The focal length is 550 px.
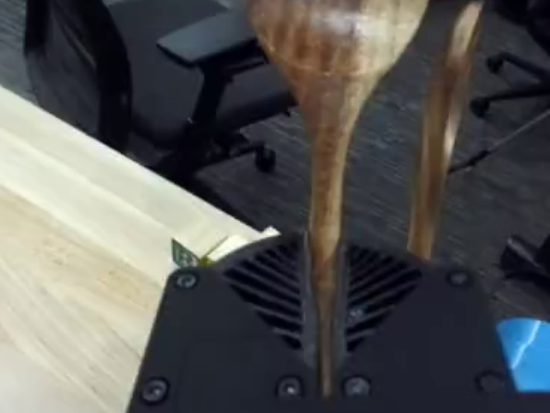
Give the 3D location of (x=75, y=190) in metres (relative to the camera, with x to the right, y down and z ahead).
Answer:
(-0.165, -0.014, 0.469)

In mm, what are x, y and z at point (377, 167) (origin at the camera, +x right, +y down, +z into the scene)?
(358, -135, 1868)

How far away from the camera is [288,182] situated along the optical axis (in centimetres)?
176.6

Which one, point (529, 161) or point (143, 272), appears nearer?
point (143, 272)

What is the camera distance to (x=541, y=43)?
1882 millimetres

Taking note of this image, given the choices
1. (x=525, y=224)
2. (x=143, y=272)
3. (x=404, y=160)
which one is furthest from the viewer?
(x=404, y=160)

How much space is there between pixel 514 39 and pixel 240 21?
7.171ft

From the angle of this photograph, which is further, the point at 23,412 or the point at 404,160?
the point at 404,160

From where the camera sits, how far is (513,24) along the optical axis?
279.4cm

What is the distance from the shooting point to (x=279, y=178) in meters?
1.773

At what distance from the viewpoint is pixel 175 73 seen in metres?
1.227

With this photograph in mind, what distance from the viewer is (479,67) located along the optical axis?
7.982 ft

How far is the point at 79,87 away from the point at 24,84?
35.55 inches

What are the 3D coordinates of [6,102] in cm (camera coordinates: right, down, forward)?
(-25.2, -9.9, 53.4)

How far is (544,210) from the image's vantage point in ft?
5.978

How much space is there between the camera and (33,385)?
13.90 inches

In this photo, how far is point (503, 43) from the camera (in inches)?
103.33

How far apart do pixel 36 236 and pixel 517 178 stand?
183.9cm

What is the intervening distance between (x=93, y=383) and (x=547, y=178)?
6.425 feet

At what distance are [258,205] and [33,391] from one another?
133.7cm

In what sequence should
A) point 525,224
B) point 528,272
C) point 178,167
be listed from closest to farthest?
point 178,167 < point 528,272 < point 525,224

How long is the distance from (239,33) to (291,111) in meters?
1.079

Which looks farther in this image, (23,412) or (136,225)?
(136,225)
